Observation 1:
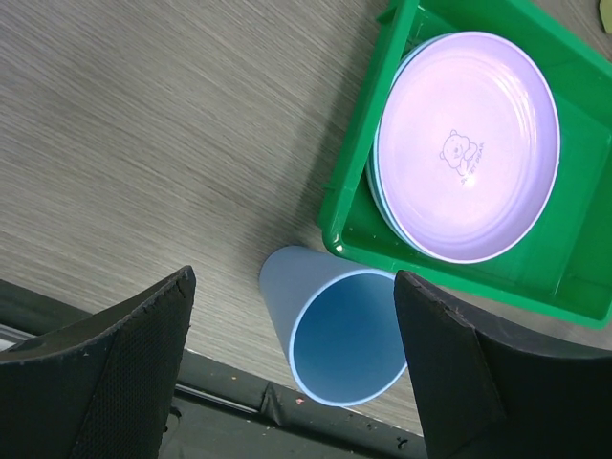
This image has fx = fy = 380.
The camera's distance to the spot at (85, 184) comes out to 10.6 in.
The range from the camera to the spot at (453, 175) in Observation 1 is 14.2 in.
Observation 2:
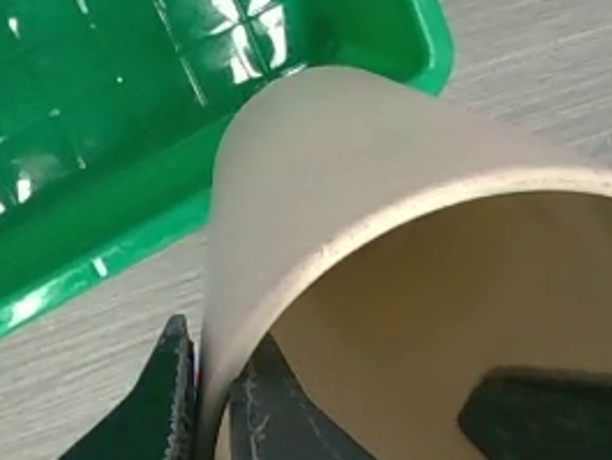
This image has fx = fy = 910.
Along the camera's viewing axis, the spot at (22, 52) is 12.6 in out.
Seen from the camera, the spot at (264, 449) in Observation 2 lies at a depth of 3.6 in.
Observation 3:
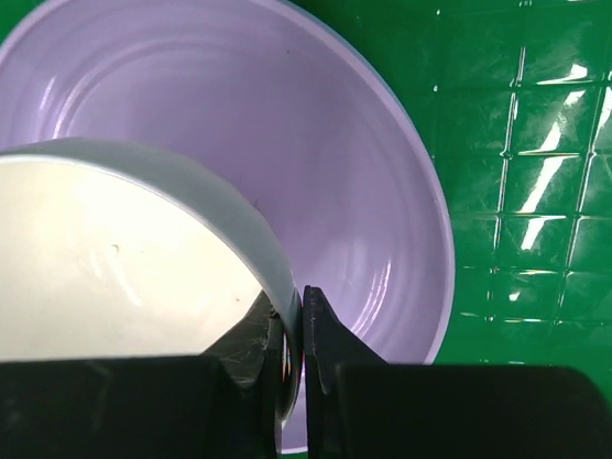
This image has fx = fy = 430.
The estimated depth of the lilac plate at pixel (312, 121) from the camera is 6.3 in.
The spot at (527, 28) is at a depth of 5.9 in.
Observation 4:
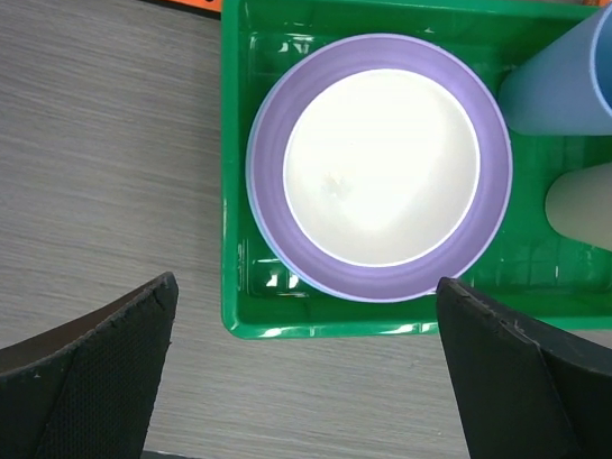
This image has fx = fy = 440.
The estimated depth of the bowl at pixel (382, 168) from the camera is 13.9 in.
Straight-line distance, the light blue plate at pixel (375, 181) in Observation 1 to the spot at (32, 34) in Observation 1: 10.2 in.
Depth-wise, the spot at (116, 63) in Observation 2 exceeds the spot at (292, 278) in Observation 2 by 8.7 in.
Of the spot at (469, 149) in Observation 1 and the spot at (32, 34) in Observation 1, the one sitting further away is the spot at (469, 149) in Observation 1.
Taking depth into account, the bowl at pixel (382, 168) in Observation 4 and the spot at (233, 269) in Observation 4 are 5.6 in apart.
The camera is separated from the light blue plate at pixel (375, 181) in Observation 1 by 11.9 in.
